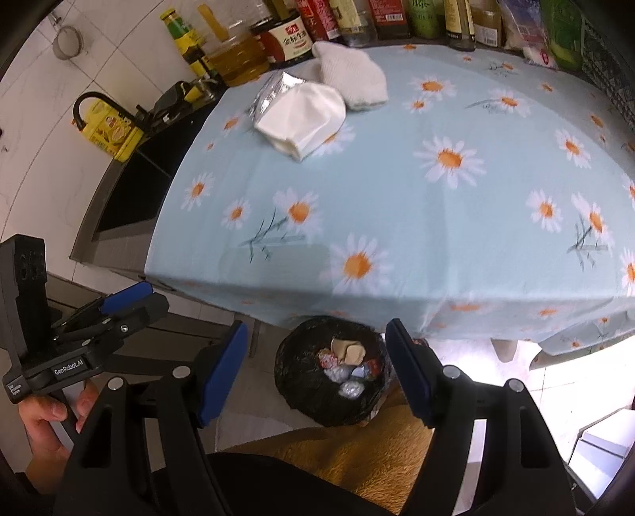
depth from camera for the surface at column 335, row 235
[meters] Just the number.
0.198
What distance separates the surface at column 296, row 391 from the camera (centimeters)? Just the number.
51.0
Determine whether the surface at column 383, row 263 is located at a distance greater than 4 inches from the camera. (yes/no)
Yes
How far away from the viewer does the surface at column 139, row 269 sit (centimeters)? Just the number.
29.8
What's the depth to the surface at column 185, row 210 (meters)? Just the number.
0.292
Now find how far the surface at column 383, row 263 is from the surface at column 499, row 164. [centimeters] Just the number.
15.0
